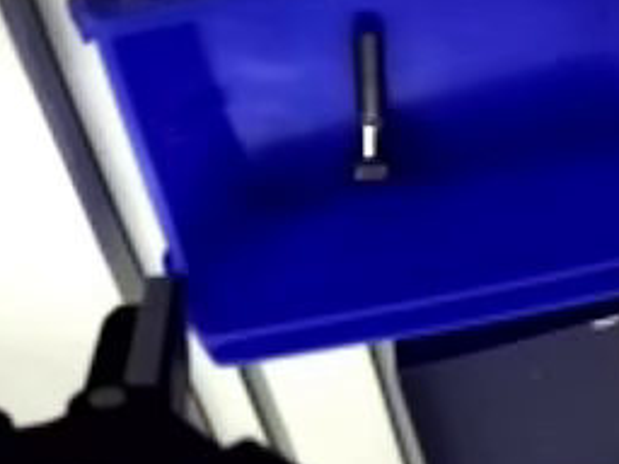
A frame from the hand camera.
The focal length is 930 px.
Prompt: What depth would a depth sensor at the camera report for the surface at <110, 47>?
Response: Depth: 25.0 cm.

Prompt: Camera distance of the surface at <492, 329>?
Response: Roughly 30.9 cm.

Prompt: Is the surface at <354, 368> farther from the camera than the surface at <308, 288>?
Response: yes

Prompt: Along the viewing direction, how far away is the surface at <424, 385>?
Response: 33.9 cm or so.

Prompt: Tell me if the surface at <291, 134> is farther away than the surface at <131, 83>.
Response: yes

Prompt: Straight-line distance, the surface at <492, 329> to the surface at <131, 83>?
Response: Roughly 14.4 cm.

